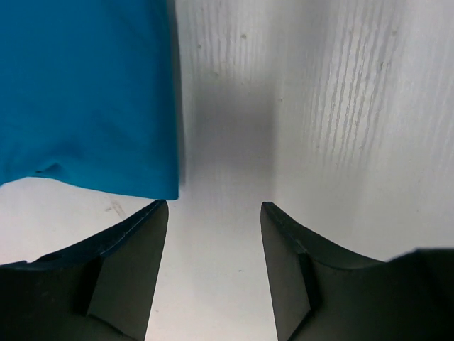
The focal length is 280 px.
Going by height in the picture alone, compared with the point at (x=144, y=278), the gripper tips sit higher.
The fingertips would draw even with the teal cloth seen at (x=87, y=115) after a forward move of 56 mm.
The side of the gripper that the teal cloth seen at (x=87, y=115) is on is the left.
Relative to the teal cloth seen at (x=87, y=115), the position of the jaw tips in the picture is lower.
